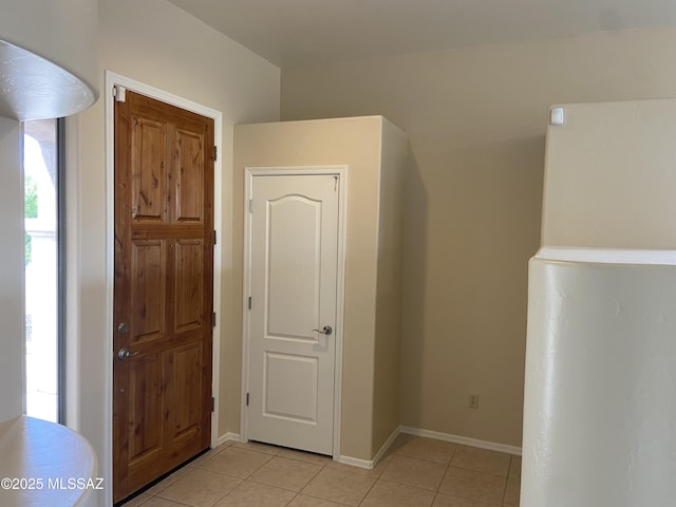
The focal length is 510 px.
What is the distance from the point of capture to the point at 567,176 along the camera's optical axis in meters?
2.67

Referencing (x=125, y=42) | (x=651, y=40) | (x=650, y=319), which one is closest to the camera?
(x=650, y=319)

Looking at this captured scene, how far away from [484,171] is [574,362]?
286 centimetres

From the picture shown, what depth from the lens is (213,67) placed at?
342 cm

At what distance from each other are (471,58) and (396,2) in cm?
95

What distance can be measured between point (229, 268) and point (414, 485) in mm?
1929

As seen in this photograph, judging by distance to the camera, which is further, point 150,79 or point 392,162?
point 392,162

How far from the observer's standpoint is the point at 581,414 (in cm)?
100

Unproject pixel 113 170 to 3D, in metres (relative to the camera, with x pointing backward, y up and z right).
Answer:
(-2.69, 0.44, -1.19)

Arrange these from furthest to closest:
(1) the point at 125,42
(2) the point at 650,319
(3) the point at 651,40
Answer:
(3) the point at 651,40 > (1) the point at 125,42 > (2) the point at 650,319

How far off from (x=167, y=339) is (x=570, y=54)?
323 centimetres

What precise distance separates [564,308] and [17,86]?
1230 millimetres

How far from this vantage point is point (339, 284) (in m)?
3.47

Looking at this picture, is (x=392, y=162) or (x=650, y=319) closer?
(x=650, y=319)

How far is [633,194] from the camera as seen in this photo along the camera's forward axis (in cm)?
257

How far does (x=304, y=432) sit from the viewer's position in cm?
362

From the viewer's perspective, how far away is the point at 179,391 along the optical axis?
10.7 ft

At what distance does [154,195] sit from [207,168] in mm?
537

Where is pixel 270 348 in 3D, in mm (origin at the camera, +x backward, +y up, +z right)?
(-3693, -687, -488)

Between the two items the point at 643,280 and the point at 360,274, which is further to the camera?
the point at 360,274

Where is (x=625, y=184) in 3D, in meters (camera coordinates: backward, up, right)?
(-2.59, 0.35, 1.47)

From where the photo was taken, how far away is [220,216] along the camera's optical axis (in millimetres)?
3568

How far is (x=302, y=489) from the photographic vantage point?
10.3 ft
